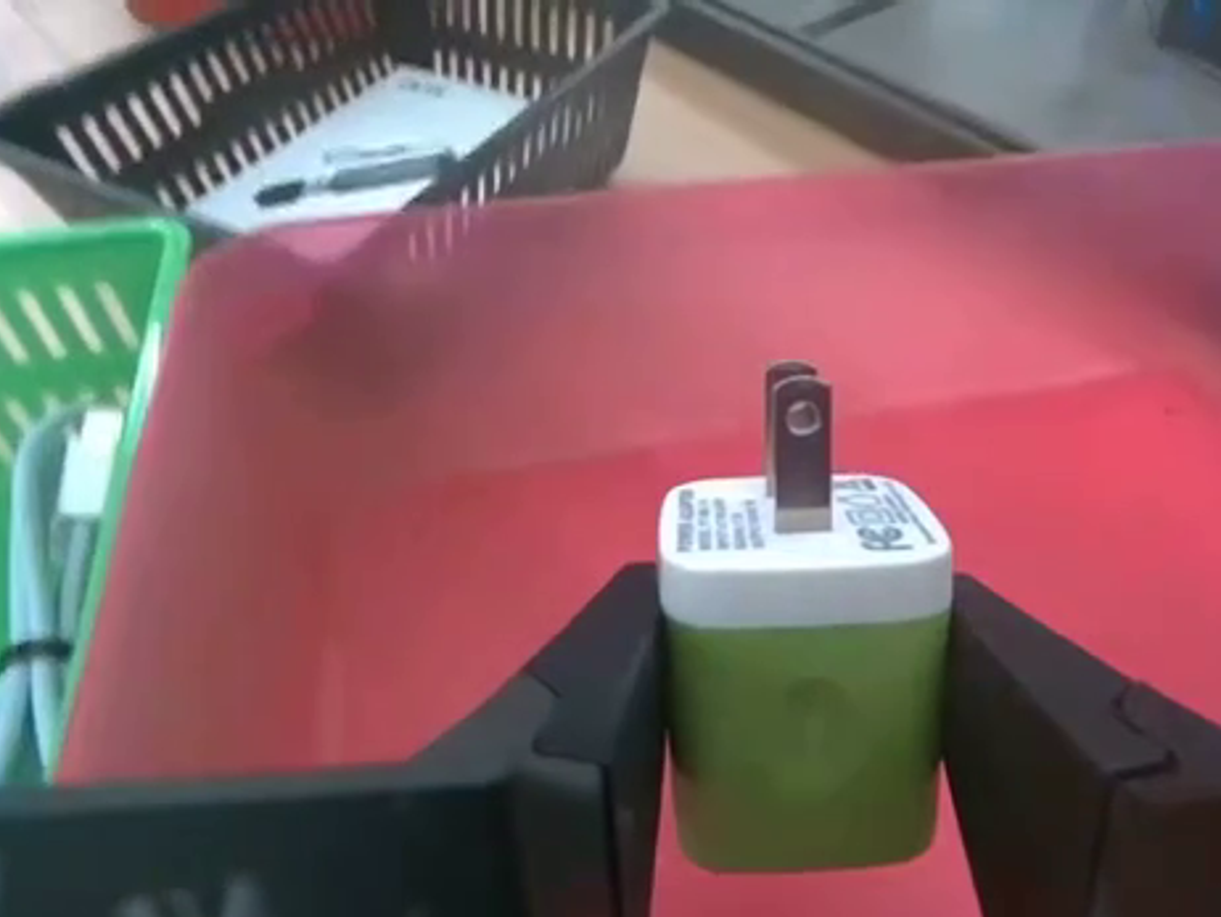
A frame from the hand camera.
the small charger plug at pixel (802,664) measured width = 30mm.
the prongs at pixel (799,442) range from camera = 96mm.
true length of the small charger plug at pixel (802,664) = 56mm.
